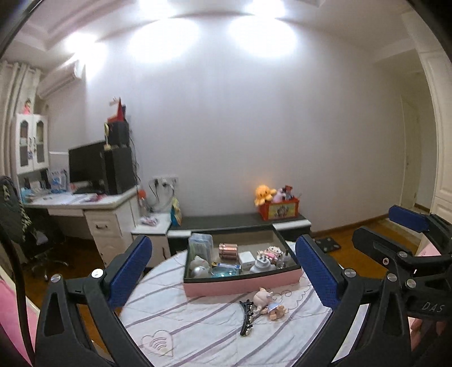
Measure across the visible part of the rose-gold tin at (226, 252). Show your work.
Physical size ≈ 5.2 cm
Edges: (218, 252), (237, 252)
Apparent size = 237 - 218 = 19 px
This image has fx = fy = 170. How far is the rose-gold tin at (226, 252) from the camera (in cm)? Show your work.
Distance = focal length · physical size / apparent size = 170 · 5.2 / 19 = 46.5 cm
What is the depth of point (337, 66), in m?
1.331
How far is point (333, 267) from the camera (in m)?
0.066
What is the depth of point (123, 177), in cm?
121.0
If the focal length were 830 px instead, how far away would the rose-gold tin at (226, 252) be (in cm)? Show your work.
Distance = focal length · physical size / apparent size = 830 · 5.2 / 19 = 227.2 cm
